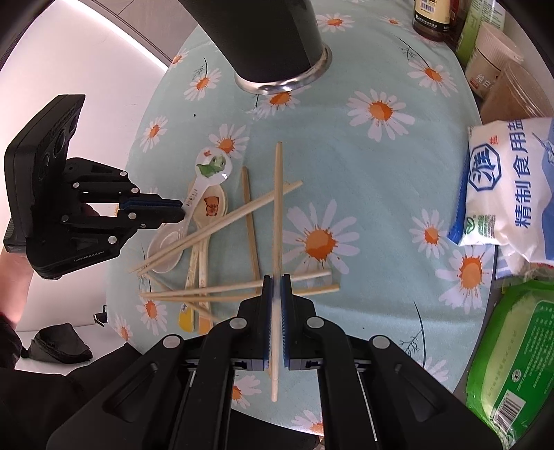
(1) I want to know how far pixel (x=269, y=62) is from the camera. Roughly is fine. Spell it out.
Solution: Sixteen centimetres
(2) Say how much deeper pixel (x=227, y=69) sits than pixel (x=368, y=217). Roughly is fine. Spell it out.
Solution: Seven centimetres
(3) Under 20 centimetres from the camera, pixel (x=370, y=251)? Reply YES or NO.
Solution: YES
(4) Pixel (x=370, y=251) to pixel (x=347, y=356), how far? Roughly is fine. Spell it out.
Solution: Ten centimetres
